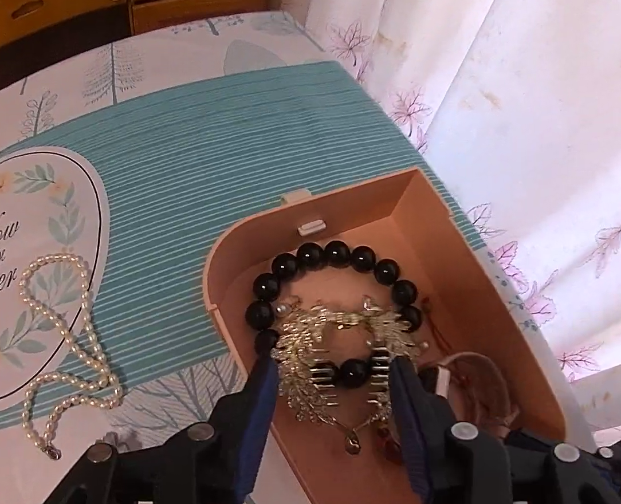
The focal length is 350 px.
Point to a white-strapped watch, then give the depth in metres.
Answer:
[481,384], 0.175 metres

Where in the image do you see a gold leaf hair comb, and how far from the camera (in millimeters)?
(337, 343), 171 millimeters

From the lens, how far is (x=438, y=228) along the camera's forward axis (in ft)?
0.631

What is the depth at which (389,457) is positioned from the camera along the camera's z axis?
6.06 inches

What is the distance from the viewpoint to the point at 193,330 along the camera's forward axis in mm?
178

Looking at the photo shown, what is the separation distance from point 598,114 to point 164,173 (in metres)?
0.347

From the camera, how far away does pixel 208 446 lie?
0.070 meters

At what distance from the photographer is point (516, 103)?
0.263 m

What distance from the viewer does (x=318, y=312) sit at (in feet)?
0.575

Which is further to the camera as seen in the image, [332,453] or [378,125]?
[378,125]

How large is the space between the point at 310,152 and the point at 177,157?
9.7cm

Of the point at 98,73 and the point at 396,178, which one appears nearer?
the point at 396,178

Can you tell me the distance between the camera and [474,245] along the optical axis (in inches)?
9.19

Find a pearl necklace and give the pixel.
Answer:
(68, 339)

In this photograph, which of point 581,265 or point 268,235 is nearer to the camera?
point 268,235

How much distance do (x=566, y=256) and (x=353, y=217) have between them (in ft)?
0.828

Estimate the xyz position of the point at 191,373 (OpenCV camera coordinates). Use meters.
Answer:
(-0.062, 0.062, 0.166)

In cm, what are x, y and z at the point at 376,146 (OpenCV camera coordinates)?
(5.1, -8.4, 26.7)

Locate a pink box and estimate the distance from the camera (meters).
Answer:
(468, 291), 0.183 meters

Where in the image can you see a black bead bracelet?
(337, 255)

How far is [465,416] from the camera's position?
0.170 m

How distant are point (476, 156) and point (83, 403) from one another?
1.294 ft
